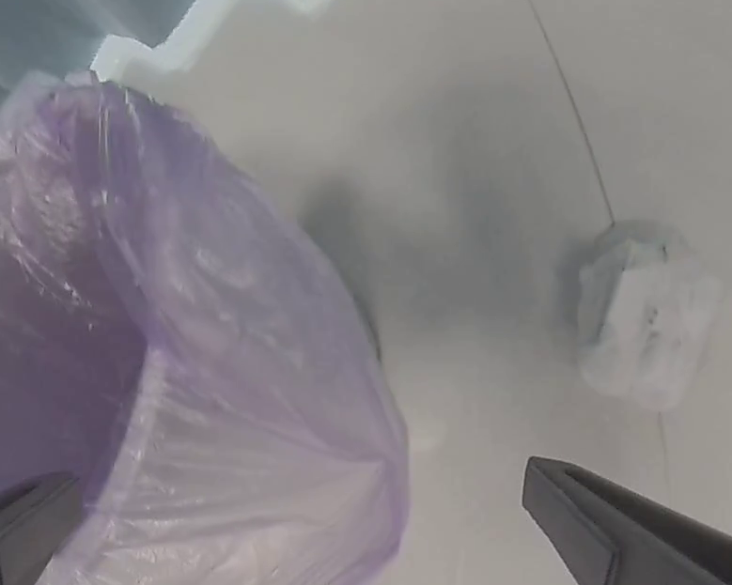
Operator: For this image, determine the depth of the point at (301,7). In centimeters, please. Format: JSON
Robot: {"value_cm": 47.4}
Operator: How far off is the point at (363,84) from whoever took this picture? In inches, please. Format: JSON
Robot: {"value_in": 16.5}
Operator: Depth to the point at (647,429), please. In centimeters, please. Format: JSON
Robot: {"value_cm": 27.7}
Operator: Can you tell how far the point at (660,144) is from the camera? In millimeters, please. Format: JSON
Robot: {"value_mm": 310}
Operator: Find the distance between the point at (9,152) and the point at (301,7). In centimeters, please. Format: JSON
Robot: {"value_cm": 38.5}
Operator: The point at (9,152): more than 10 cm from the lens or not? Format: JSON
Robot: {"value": true}
